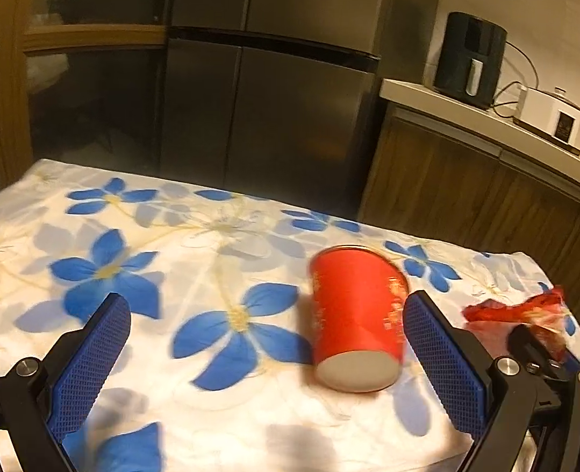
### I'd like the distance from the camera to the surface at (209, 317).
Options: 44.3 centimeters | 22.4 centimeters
22.4 centimeters

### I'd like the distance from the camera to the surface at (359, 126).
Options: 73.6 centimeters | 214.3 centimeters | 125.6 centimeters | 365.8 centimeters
73.6 centimeters

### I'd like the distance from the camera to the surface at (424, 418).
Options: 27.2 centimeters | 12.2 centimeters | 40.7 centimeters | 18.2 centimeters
18.2 centimeters

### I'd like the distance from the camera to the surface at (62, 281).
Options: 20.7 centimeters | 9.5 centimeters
20.7 centimeters

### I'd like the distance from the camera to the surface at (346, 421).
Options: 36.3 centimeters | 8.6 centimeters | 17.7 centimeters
17.7 centimeters

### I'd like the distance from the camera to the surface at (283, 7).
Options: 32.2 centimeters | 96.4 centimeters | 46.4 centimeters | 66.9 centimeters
66.9 centimeters

